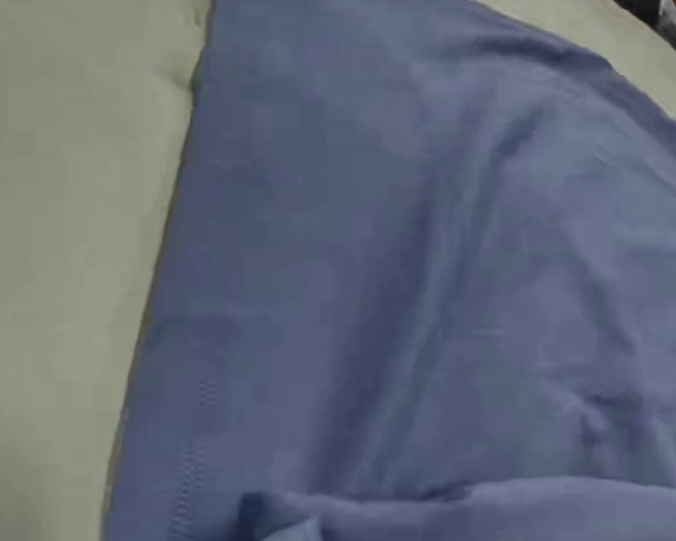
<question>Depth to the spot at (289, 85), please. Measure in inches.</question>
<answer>7.7 in</answer>
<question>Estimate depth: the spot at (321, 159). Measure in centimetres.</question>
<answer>17.7 cm</answer>
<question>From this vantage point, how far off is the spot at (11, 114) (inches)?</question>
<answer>5.5 in</answer>
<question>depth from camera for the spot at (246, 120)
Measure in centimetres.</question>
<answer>17.5 cm</answer>
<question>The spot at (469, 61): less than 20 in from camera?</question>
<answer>yes</answer>
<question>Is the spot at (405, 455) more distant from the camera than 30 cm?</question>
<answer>no</answer>
